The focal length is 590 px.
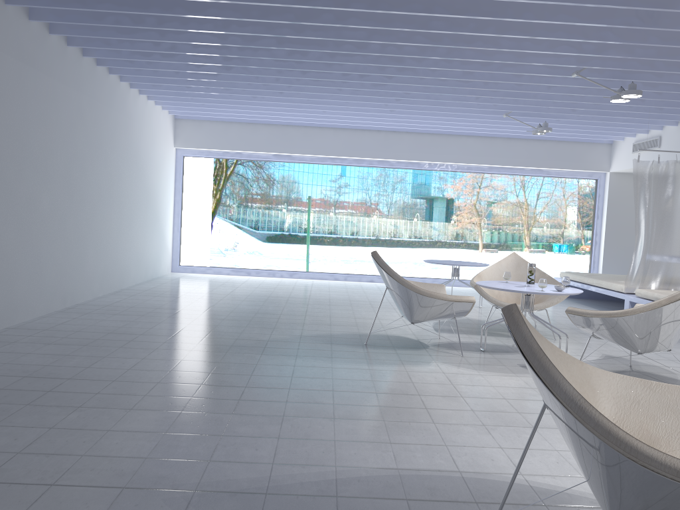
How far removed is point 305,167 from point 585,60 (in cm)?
660

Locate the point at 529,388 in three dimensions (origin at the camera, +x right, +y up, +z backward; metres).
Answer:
(1.18, -0.83, -3.66)

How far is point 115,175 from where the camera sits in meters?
6.83

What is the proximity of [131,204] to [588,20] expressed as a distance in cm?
557

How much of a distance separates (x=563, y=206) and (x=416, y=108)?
5052 mm

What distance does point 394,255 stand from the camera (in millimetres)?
11296

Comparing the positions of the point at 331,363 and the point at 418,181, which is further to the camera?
the point at 418,181

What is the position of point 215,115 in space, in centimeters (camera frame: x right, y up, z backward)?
(-189, 212, -894)

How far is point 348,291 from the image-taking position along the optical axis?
27.0 feet

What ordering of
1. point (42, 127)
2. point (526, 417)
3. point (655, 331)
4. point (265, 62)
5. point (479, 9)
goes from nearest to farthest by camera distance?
point (526, 417)
point (655, 331)
point (479, 9)
point (42, 127)
point (265, 62)

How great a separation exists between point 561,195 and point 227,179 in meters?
6.39

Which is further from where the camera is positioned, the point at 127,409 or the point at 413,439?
the point at 127,409

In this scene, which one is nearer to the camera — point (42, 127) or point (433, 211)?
point (42, 127)

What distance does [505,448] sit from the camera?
8.67ft

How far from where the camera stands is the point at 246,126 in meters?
9.34

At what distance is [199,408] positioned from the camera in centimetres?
296

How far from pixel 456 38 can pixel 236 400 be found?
3406 millimetres

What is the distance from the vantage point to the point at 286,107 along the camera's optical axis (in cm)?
793

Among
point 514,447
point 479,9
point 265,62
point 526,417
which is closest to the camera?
point 514,447

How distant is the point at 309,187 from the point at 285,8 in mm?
6780

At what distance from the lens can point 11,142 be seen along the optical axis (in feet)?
15.0

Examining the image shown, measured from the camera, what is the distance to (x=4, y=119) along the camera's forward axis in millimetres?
4464

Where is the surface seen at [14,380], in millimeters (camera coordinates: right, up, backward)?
(-1802, -696, -3257)
